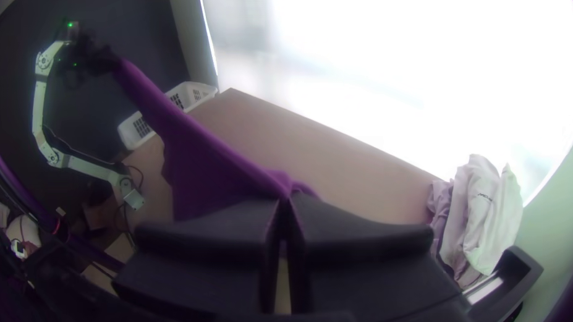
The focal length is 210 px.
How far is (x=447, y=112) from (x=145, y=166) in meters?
1.10

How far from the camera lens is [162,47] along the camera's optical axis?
1.35m

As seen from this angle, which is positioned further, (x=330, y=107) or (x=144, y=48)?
(x=144, y=48)

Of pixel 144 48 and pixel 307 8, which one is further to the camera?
pixel 144 48

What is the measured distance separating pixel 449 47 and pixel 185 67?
6.238 feet

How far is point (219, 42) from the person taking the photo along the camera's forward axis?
1084 millimetres

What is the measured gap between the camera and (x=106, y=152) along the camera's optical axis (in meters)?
1.34

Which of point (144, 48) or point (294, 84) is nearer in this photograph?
point (294, 84)

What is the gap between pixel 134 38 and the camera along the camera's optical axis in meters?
1.12

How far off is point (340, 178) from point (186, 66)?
66.45 inches

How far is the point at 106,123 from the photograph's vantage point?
1256mm

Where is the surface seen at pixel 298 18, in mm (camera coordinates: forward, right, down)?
(674, 48, -536)

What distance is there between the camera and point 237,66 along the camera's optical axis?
3.640 ft

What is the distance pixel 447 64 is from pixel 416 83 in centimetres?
12.7

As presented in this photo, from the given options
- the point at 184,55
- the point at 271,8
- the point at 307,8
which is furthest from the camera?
the point at 184,55

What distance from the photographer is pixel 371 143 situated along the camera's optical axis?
824mm

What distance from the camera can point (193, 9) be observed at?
1.05 m

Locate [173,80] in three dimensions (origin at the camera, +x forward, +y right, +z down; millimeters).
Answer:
(1584, -1005, -691)

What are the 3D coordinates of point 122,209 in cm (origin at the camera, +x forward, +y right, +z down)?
(56.6, -56.7, 18.9)

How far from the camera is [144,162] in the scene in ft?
2.35

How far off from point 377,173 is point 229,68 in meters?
1.04

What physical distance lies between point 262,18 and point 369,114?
0.62 metres

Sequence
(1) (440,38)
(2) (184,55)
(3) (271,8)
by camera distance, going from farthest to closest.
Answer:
(2) (184,55), (3) (271,8), (1) (440,38)
